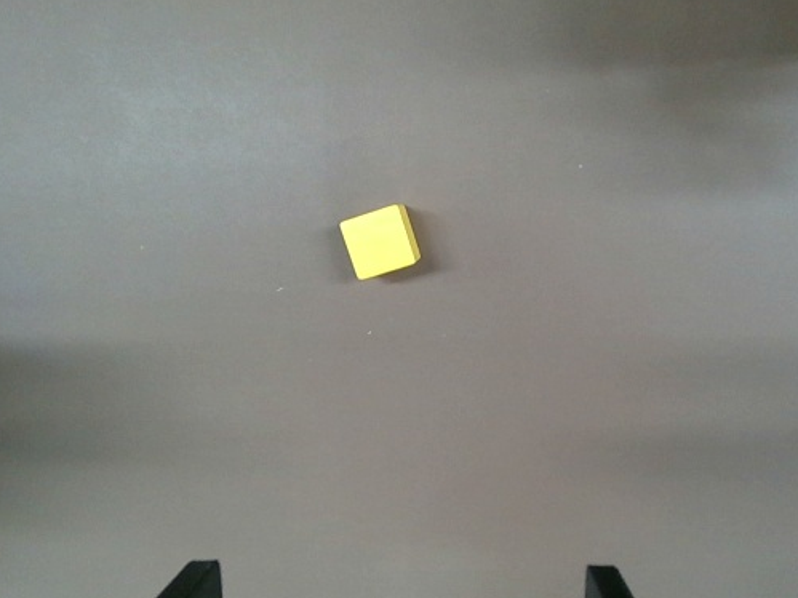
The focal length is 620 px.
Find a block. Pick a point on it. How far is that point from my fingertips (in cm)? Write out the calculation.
Where the fingertips would meet: pixel (409, 581), depth ≈ 16.4 cm
Block: pixel (379, 242), depth ≈ 49.7 cm
Ahead = object depth - fingertip depth = 49.7 - 16.4 = 33.3 cm
Right of the fingertips ≈ -4.6 cm
Down from the fingertips ≈ -15.1 cm
Straight-line distance = √(ahead² + right² + down²) = √(33.3² + (-4.6)² + (-15.1)²) = 36.9 cm
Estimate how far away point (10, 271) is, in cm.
56.9
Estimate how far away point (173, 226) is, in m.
0.550
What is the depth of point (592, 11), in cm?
49.2
